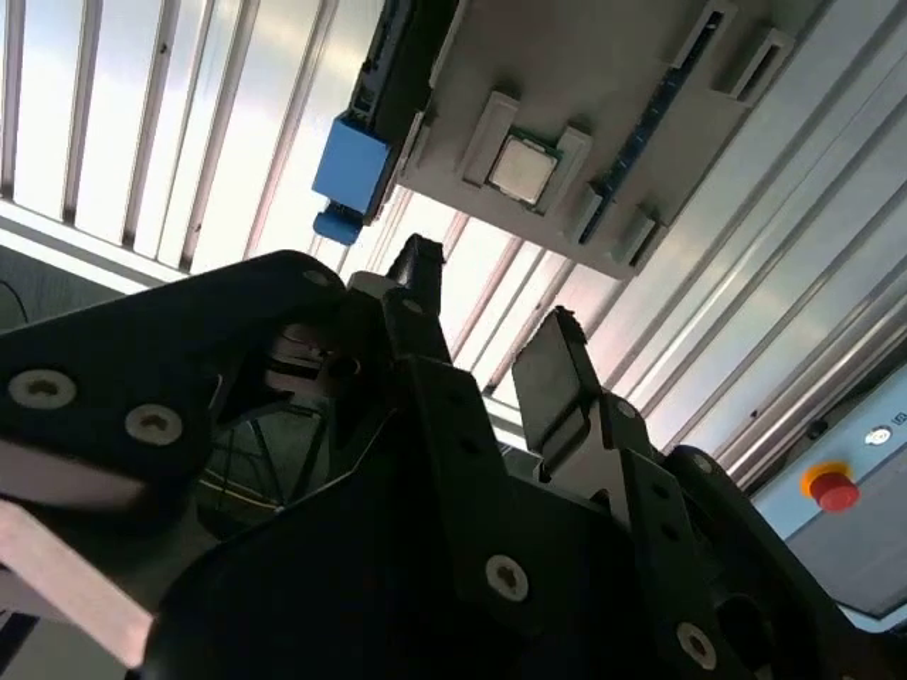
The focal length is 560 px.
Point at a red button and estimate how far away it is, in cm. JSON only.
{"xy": [836, 495], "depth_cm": 40.0}
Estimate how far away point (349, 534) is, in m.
0.068
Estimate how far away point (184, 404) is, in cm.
7.0
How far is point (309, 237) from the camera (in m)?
0.379
